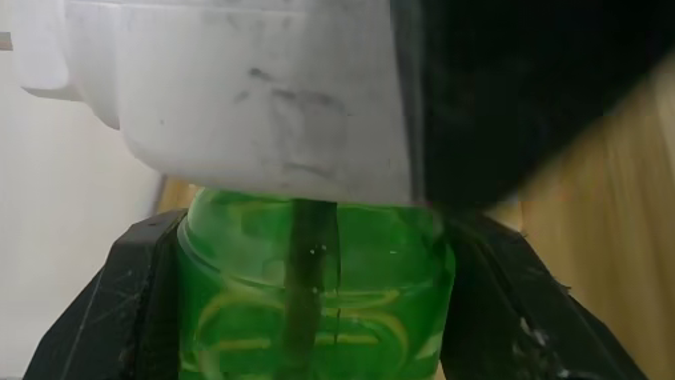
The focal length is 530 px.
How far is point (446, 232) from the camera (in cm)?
7.5
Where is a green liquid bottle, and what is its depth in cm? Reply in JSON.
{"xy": [317, 314], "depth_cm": 6.9}
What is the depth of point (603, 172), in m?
0.205
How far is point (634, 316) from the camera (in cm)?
17.5
